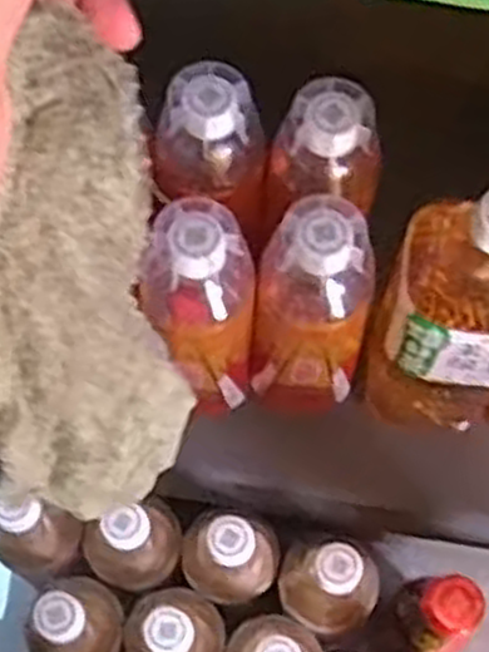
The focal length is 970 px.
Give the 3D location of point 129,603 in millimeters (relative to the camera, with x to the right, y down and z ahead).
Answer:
(-80, 193, 662)

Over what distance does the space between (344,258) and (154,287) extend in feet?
0.346

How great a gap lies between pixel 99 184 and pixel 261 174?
316mm

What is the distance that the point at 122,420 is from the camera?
1.145 feet

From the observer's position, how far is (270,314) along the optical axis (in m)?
0.556

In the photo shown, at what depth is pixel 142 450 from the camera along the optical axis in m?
0.368

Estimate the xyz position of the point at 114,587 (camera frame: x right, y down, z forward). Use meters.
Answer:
(-0.090, 0.181, 0.659)

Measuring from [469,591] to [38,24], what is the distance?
1.516ft

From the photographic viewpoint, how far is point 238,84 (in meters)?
0.545

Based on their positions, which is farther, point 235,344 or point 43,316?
point 235,344

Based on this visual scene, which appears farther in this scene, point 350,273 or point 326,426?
point 326,426

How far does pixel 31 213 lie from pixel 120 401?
3.38 inches

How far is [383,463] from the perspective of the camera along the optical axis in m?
0.646

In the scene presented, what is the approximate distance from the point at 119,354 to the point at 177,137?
0.264 metres

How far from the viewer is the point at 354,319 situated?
22.05 inches

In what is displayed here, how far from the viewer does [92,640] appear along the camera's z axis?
622mm

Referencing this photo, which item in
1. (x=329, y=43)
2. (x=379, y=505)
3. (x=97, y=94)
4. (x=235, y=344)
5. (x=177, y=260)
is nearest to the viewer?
(x=97, y=94)

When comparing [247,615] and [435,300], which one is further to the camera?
[247,615]

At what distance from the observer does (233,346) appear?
57.9 cm

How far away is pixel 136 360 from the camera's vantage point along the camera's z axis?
33.3cm

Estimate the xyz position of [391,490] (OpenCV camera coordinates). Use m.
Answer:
(0.099, 0.110, 0.644)

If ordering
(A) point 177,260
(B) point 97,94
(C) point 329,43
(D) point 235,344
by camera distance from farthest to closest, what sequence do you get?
(C) point 329,43 > (D) point 235,344 > (A) point 177,260 > (B) point 97,94

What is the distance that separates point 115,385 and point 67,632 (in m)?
0.313
